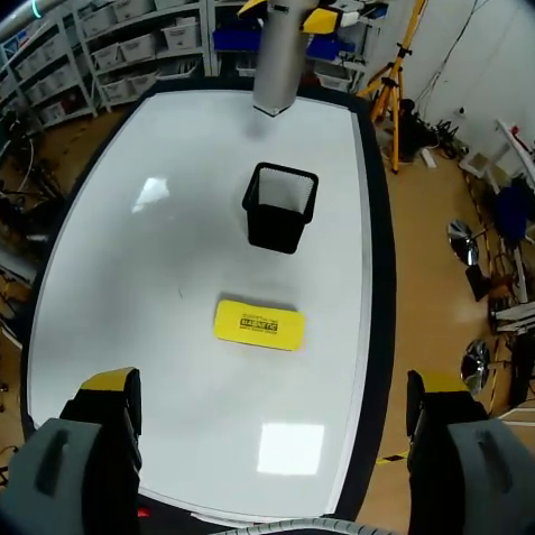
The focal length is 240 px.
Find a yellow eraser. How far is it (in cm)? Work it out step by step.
Pixel: (241, 322)
Endpoints: (216, 318), (303, 333)
Apparent span = sqrt((303 - 216)^2 + (333 - 318)^2) = 88 px
Real span ≈ 10.9 cm
Depth = focal length * real span / apparent span = 240 * 10.9 / 88 = 29.7 cm
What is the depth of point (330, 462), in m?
0.249
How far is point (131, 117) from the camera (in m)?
0.447
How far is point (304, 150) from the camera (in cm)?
42.1
